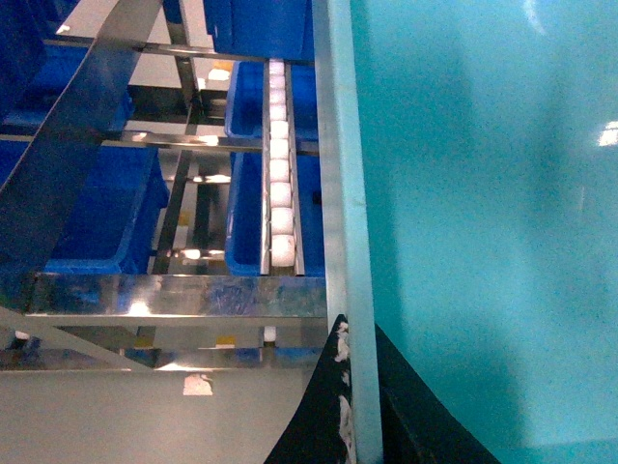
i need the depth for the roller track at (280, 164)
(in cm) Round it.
That's 45 centimetres.

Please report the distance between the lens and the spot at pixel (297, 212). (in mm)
The camera is 409 millimetres from the spot at pixel (297, 212).

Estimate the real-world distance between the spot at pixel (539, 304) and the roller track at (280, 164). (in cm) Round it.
Approximately 33 centimetres.

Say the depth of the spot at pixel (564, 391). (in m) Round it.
I'd estimate 0.16 metres.

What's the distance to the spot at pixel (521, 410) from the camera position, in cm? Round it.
Around 16 centimetres.

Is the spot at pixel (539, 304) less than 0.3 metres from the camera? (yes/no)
Yes.

